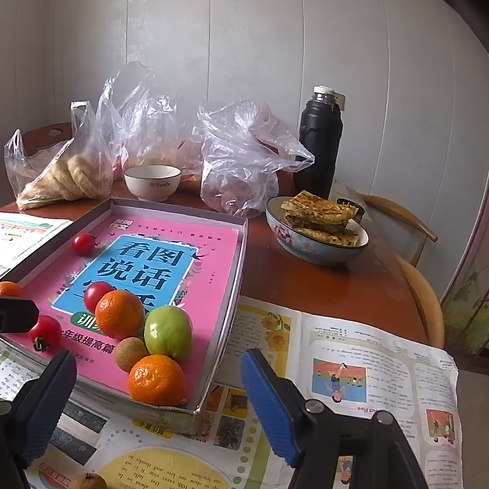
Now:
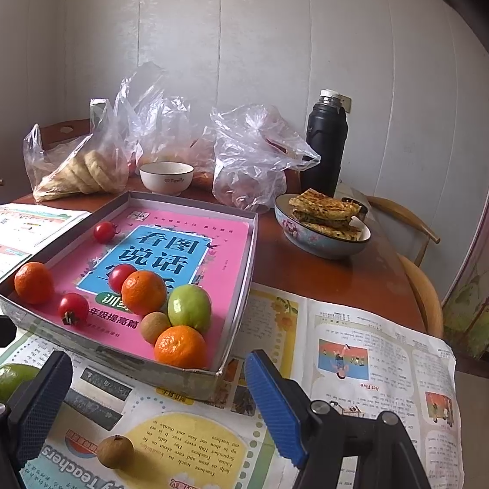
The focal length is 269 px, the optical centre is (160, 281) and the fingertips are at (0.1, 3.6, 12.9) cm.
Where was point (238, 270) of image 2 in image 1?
[226, 283]
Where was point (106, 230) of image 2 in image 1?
[85, 242]
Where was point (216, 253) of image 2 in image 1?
[203, 264]
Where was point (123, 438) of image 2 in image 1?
[95, 476]
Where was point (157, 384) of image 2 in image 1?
[133, 415]
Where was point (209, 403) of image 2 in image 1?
[189, 436]
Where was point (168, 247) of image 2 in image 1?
[151, 259]
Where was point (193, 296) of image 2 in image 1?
[172, 320]
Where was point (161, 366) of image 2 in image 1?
[133, 402]
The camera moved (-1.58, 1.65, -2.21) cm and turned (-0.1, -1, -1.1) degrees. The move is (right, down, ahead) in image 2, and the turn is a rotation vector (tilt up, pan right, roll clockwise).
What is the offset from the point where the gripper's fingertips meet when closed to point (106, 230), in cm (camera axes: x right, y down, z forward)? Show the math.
Same point in image 1: (85, 242)
Lens distortion: too large to triangulate
Estimated depth: about 34.9 cm
Right of the camera: about -7.2 cm
Down from the camera: about -6.8 cm
From the fingertips = (right, down, depth) - fingertips = (-7.2, -6.8, 34.9) - (0.1, 3.6, 12.9) = (-7.3, -10.4, 22.0) cm
Between the fingers? no
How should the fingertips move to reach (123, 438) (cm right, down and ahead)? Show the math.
Same point in image 1: (95, 476)
Lens distortion: too large to triangulate
Estimated depth: about 15.0 cm
Right of the camera: about -2.4 cm
Down from the camera: about 10.1 cm
From the fingertips = (right, down, depth) - fingertips = (-2.4, 10.1, 15.0) - (0.1, 3.6, 12.9) = (-2.5, 6.5, 2.1) cm
Between the fingers? no
